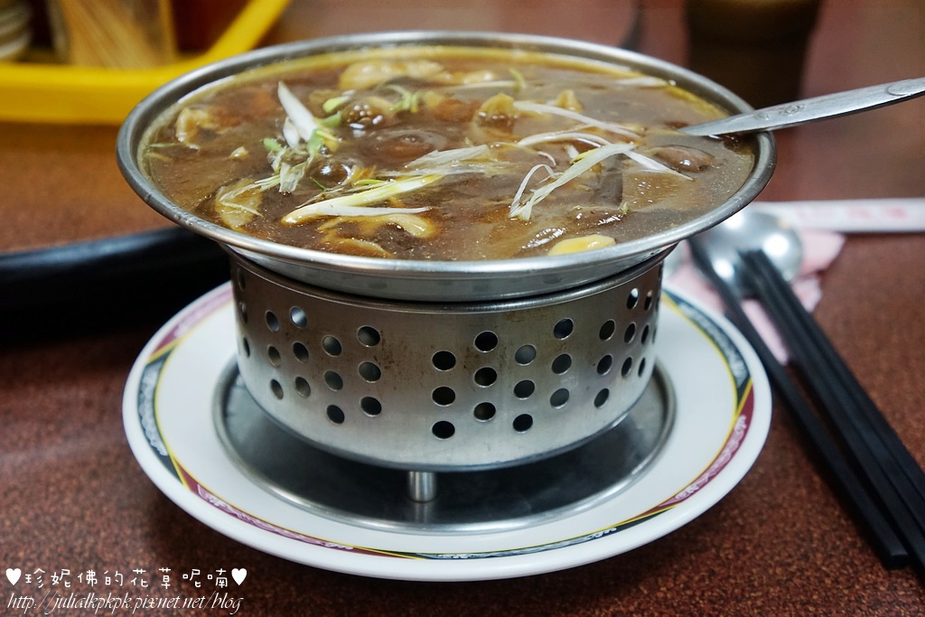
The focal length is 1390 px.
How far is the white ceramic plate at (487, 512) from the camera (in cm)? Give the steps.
Opposite edges: (123, 427), (769, 431)
True size ≈ 24.9 cm
Size in pixels = √((769 − 123)² + (431 − 427)²) = 646 px
Distance from the camera = focal length × true size / size in pixels = 1390 × 24.9 / 646 = 53.6 cm
